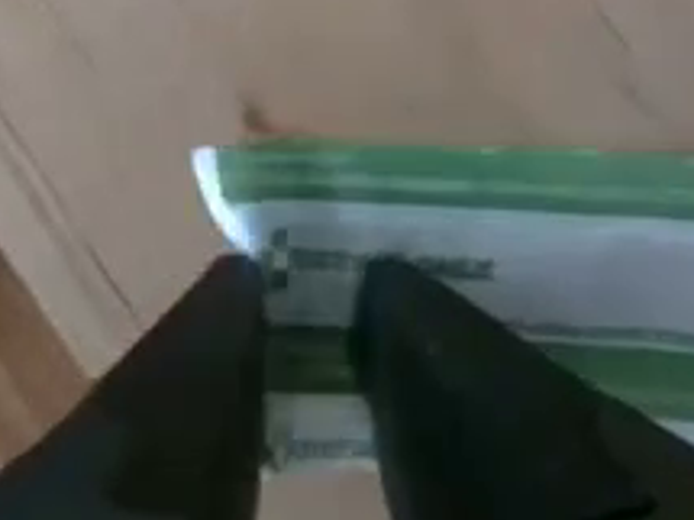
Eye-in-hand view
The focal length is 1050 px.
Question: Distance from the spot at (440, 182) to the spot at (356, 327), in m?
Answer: around 0.017 m

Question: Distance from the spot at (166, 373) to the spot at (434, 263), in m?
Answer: around 0.035 m

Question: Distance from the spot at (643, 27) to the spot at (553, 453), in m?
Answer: around 0.050 m

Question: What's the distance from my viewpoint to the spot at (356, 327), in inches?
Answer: around 4.3 in

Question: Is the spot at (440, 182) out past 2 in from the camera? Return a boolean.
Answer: true

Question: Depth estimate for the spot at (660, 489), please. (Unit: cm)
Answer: around 6.7 cm

